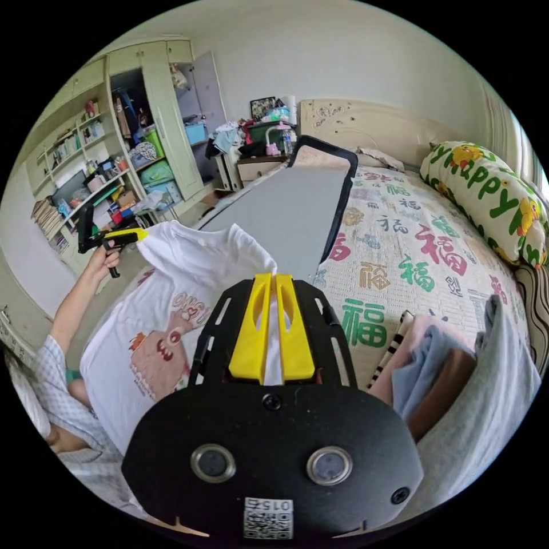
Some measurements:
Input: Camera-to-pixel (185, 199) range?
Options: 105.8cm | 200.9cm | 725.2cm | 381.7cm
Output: 200.9cm
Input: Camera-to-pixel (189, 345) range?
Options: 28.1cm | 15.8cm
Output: 28.1cm
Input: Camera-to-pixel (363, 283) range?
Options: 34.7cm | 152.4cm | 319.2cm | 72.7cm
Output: 34.7cm
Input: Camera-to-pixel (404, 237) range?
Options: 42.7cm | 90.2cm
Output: 42.7cm
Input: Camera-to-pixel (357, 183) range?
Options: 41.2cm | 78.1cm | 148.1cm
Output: 78.1cm
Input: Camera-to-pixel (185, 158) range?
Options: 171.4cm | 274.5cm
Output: 171.4cm
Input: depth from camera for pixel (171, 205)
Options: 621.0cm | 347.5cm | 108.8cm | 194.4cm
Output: 194.4cm
